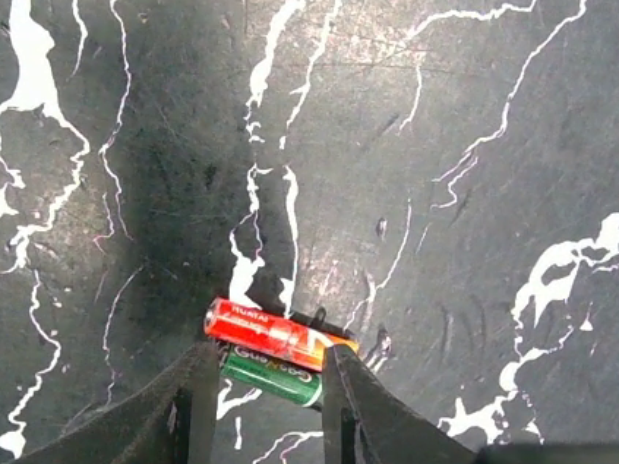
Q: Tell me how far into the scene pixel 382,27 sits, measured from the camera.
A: 6 inches, roughly.
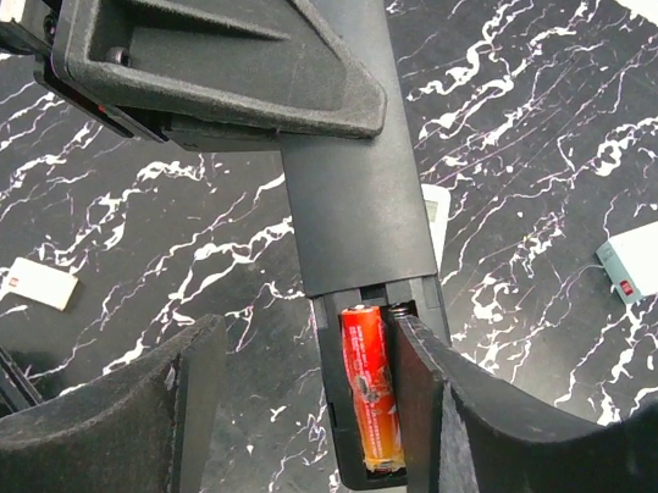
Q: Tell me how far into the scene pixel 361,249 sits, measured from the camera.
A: 6 inches, roughly.
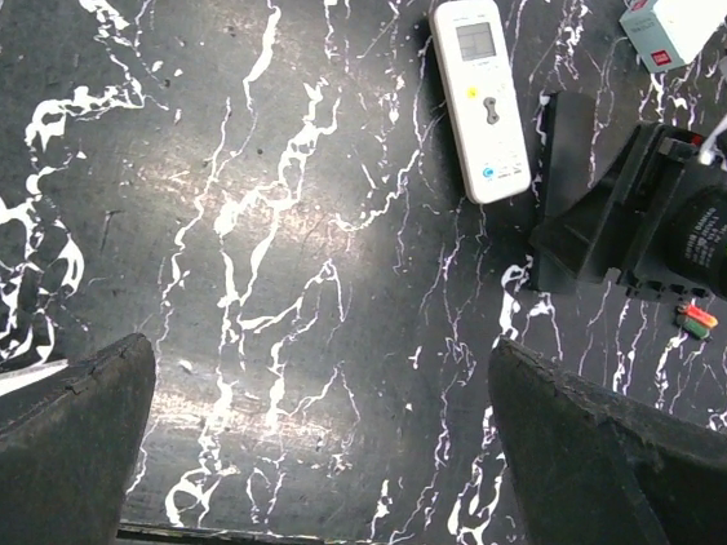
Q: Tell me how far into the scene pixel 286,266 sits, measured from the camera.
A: 14 inches, roughly.
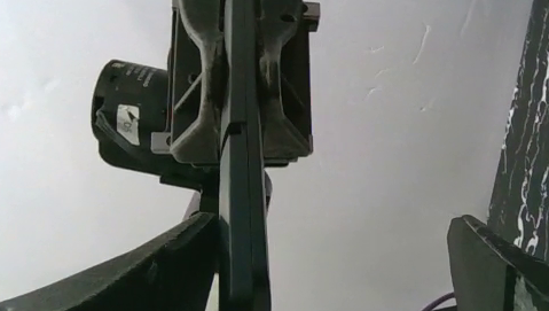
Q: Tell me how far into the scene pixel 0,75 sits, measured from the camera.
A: 30 inches, roughly.
